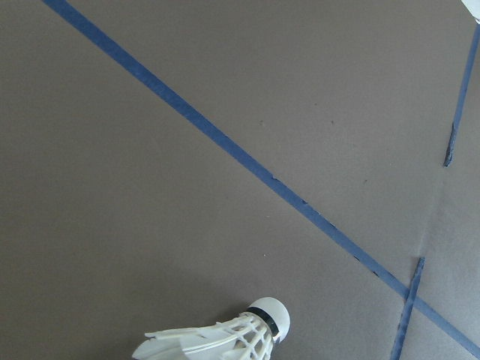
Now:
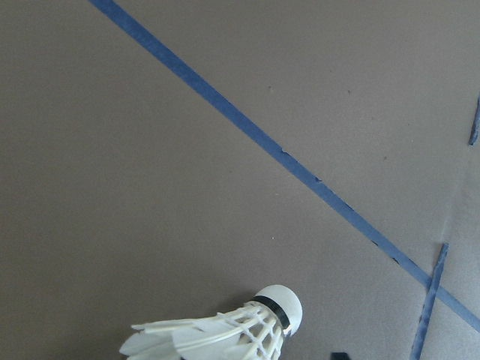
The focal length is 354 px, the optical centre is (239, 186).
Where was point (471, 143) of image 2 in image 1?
[446, 165]
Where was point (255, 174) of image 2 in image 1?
[249, 199]
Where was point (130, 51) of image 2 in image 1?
[140, 95]
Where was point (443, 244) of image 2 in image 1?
[420, 258]
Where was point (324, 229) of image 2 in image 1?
[310, 247]
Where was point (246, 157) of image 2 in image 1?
[241, 184]
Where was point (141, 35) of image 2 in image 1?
[150, 81]
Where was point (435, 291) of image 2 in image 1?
[412, 301]
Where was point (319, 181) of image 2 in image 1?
[306, 203]
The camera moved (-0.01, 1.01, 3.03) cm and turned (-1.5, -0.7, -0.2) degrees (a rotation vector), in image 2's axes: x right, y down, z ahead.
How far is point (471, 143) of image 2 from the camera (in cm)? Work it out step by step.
In image 1: (446, 165)
Lens distortion: small
Without the rotation = (446, 165) rotated by (1.5, 0.7, 0.2) degrees = (452, 156)
Shift in x = 452 - 471 = -19 px
Pixels from centre = 452 - 239 = 213 px
Depth = (focal length * move right - pixels from centre * move ahead) / shift = (354 * (-0.01) - 213 * 3.03) / (-19) = (-3.54 - 645.39) / (-19) = -648.93 / (-19) = 34.2 cm
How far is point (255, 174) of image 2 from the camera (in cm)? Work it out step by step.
In image 1: (249, 199)
Lens distortion: small
Without the rotation = (249, 199) rotated by (1.5, 0.7, 0.2) degrees = (253, 190)
Shift in y = 190 - 174 = 16 px
Pixels from centre = 190 - 186 = 4 px
Depth = (focal length * move down - pixels from centre * move ahead) / shift = (354 * 1.01 - 4 * 3.03) / 16 = (357.54 - 12.12) / 16 = 345.42 / 16 = 21.6 cm
